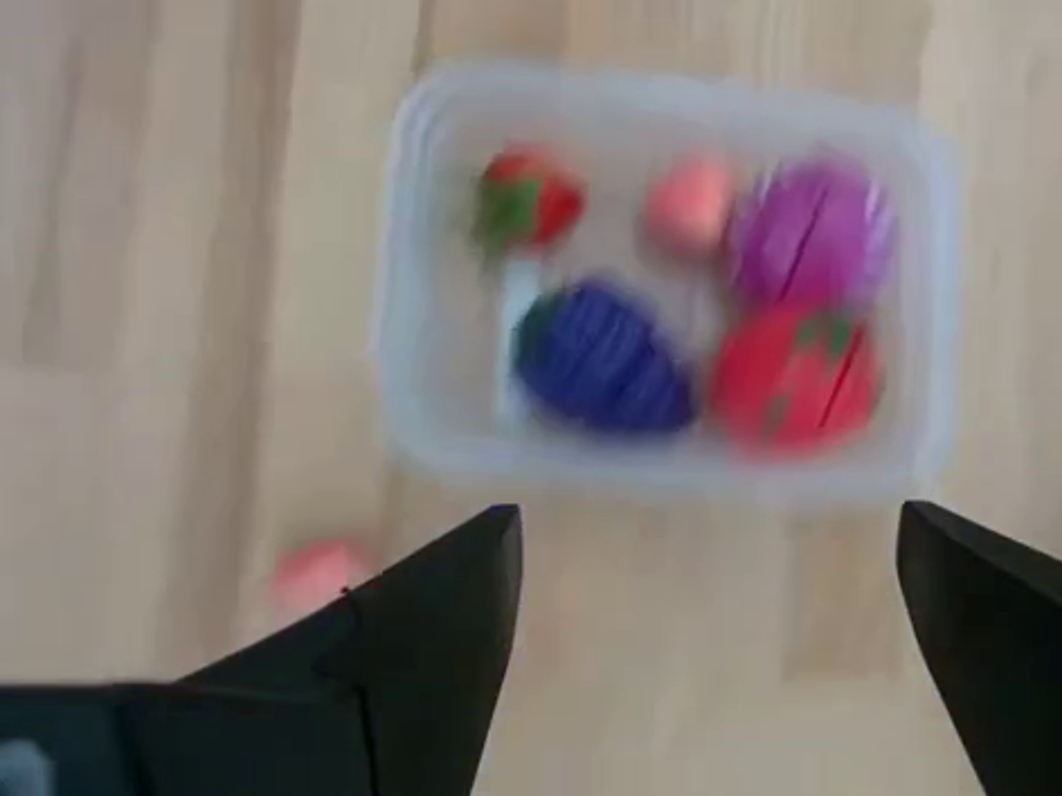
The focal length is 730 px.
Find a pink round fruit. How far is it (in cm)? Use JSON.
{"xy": [811, 225], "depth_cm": 22.7}
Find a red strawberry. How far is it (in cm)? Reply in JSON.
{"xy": [532, 194], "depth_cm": 23.1}
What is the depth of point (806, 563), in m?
0.267
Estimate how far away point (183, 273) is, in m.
0.245
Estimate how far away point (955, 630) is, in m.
0.088
